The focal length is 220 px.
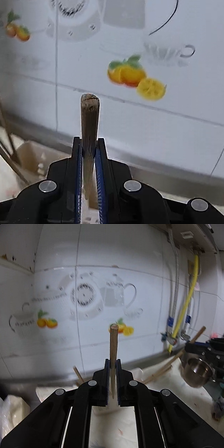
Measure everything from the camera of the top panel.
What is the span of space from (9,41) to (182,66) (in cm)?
33.6

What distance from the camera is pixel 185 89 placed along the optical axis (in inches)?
12.97

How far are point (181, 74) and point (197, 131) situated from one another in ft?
0.345

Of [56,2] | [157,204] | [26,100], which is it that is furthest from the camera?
[26,100]

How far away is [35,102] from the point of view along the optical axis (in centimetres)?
44.8

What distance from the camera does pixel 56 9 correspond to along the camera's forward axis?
0.333m

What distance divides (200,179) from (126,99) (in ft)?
0.679

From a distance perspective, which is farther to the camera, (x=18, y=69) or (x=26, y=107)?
(x=26, y=107)

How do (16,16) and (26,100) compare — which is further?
(26,100)

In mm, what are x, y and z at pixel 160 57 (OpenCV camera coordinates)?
(75, -81, 319)

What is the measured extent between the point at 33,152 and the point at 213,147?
0.325 metres

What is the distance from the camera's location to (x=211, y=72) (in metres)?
0.303

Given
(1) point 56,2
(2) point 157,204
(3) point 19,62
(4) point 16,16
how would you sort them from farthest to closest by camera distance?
(3) point 19,62, (4) point 16,16, (1) point 56,2, (2) point 157,204

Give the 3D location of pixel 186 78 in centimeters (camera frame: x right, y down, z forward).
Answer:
(11.5, -4.8, 32.1)

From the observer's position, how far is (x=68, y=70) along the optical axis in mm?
383

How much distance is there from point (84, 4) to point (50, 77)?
156 millimetres

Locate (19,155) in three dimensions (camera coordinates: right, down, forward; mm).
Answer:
(-158, 79, 352)

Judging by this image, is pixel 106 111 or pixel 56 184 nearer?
pixel 56 184

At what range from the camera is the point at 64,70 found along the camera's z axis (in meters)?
0.385

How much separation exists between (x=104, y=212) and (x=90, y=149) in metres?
0.045

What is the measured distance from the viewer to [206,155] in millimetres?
371

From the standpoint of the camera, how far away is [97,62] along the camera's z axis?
358 mm

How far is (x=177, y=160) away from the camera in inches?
15.58
